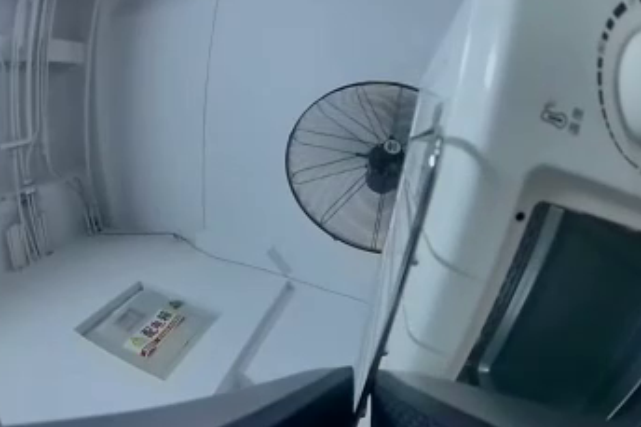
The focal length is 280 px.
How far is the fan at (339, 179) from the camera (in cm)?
112.0
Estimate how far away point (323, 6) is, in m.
1.185
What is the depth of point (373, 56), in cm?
125.4
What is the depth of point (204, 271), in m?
1.547
